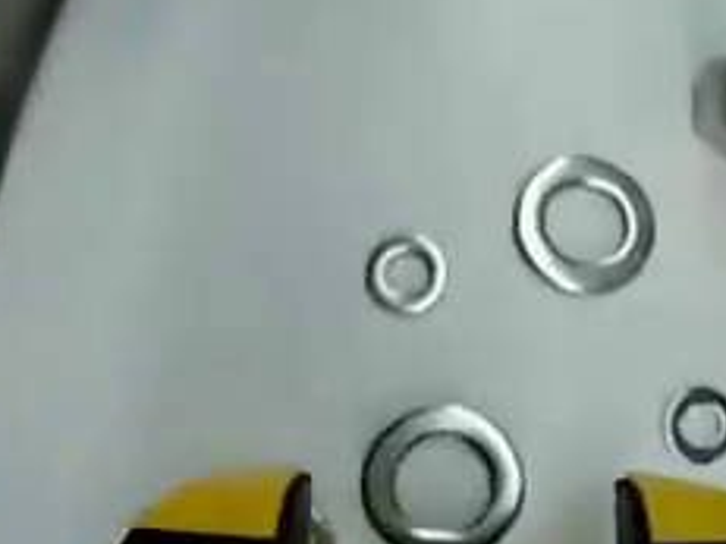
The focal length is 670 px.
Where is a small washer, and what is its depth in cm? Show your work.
Pixel: (407, 246)
Edges: (407, 234), (407, 316)
Span in pixels = 316 - 234 = 82 px
Actual span ~ 2.0 cm
Distance = focal length * actual span / span in pixels = 670 * 2.0 / 82 = 16.3 cm
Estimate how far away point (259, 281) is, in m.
0.157
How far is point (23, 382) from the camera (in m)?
0.143
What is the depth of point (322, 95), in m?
0.178
